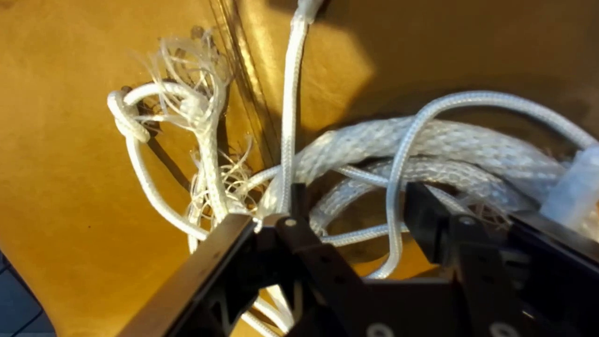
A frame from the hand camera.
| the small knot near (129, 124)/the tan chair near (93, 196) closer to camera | small knot |
